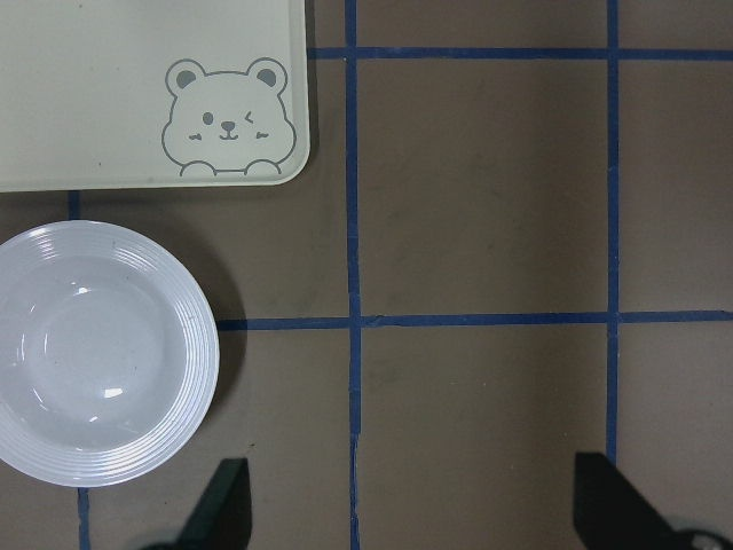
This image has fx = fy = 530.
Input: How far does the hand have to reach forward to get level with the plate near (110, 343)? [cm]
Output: Approx. 30.3 centimeters.
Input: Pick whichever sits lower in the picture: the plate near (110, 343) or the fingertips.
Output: The fingertips are lower in the picture.
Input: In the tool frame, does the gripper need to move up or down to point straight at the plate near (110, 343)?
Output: Move down.
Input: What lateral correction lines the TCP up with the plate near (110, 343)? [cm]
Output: I'd say 23.9 centimeters left.
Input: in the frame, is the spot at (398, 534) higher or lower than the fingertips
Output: In the frame, the spot at (398, 534) appears lower than the fingertips.
